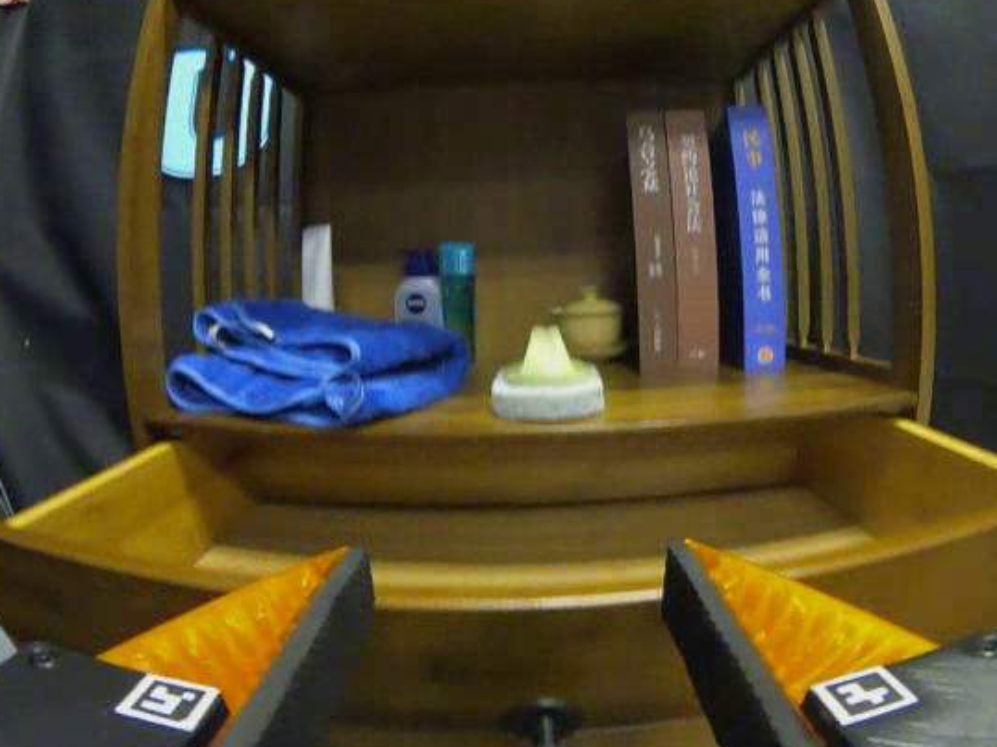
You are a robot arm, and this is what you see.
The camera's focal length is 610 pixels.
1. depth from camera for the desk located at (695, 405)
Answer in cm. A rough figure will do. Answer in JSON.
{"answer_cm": 39}
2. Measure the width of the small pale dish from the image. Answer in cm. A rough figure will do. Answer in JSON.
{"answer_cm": 7}
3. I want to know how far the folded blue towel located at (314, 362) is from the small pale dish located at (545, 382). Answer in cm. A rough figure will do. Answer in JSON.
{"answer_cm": 15}
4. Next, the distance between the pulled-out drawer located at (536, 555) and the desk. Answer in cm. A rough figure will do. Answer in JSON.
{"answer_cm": 16}
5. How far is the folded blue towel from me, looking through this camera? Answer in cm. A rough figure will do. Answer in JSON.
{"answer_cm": 39}
